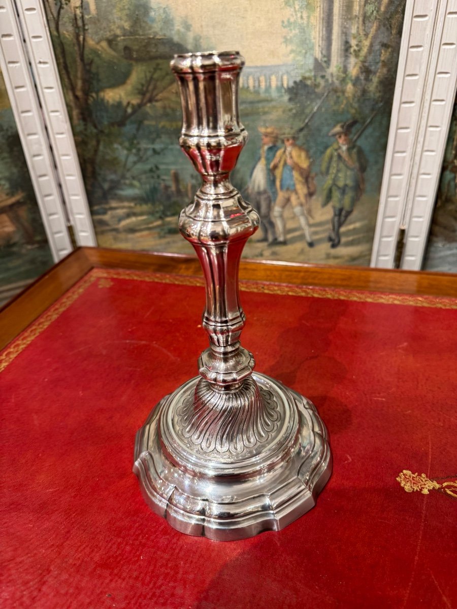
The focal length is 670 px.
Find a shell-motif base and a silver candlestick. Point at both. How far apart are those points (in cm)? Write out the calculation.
Shell-motif base: at (232, 464), depth ≈ 41.7 cm
Silver candlestick: at (228, 406), depth ≈ 42.8 cm
Offset across the image ≈ 3.4 cm
Depth offset = 42.8 - 41.7 = 1.1 cm
Total distance = sqrt(offset across the image^2 + depth offset^2) = sqrt(3.4^2 + 1.1^2) = 3.6 cm
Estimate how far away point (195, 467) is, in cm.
42.1
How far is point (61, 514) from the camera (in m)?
0.426
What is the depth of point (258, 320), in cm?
57.4
